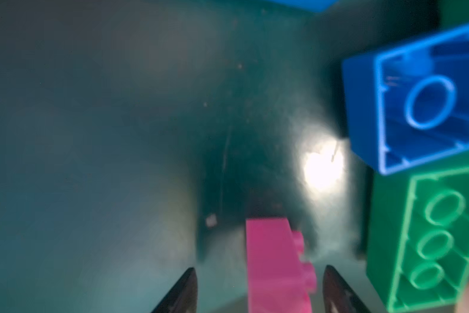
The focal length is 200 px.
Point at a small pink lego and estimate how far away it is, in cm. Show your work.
Pixel: (271, 267)
Edges: (247, 270), (314, 268)
Size in the image = sqrt((314 - 247)**2 + (270 - 268)**2) = 67 px
Real size ~ 2.5 cm
Distance from the camera = focal length * real size / size in the image = 200 * 2.5 / 67 = 7.5 cm
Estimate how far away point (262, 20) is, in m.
0.064
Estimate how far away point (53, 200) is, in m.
0.082
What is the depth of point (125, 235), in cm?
9.1
